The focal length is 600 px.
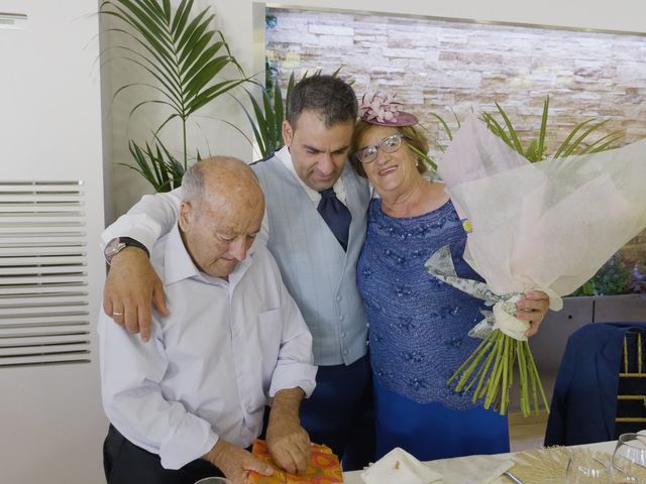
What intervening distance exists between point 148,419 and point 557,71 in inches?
148

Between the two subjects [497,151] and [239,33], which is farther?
[239,33]

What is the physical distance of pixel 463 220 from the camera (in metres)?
1.83

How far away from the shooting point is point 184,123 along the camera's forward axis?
302 centimetres

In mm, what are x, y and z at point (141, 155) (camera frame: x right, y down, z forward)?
(-935, -445, 3107)

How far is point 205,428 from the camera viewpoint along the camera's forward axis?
61.9 inches

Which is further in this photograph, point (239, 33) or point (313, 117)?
point (239, 33)

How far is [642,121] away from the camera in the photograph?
4516mm

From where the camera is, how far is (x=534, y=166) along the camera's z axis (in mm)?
1517

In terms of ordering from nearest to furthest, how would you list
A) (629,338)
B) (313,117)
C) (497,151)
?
(497,151)
(313,117)
(629,338)

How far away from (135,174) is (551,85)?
2.88 metres

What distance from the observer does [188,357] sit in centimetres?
164

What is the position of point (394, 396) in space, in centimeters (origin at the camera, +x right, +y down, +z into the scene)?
(25, 54, 209)

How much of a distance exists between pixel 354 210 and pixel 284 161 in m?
0.30

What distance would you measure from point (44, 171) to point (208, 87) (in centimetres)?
105

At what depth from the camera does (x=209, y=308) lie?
168 centimetres

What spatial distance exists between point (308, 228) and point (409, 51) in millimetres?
2218

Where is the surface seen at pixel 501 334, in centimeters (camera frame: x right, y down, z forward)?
(50, 26, 169)

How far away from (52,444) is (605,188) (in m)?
2.66

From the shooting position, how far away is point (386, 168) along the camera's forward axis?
199 cm

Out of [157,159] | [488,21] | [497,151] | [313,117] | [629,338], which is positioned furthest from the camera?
[488,21]

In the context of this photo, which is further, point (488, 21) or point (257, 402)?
point (488, 21)

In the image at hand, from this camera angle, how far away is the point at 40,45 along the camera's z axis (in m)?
2.67
